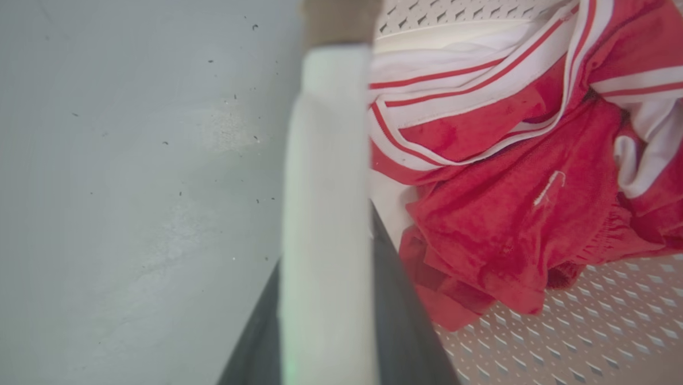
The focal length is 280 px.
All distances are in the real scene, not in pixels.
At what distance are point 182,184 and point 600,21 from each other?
0.267 metres

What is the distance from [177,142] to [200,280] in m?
0.084

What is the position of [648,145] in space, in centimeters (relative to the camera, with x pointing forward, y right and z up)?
(15.6, 18.6, 2.8)

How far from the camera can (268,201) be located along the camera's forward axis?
0.167 meters

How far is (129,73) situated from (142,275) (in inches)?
4.50

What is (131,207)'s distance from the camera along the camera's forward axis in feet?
0.512

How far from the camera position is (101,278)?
165 mm

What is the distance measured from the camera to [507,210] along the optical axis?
0.621 feet

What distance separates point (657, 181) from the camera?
0.501 feet

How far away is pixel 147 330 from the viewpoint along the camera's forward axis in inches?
7.01

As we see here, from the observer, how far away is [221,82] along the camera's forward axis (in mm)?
147

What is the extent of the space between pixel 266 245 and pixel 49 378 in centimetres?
17.5

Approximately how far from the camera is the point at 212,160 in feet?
0.511

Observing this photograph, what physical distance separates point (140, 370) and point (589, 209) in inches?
12.34

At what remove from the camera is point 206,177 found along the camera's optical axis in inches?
6.21

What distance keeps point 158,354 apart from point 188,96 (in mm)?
167

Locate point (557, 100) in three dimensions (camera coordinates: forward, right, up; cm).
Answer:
(18.4, 14.9, 6.4)

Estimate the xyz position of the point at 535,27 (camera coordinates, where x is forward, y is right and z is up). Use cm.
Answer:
(17.3, 12.7, 10.8)
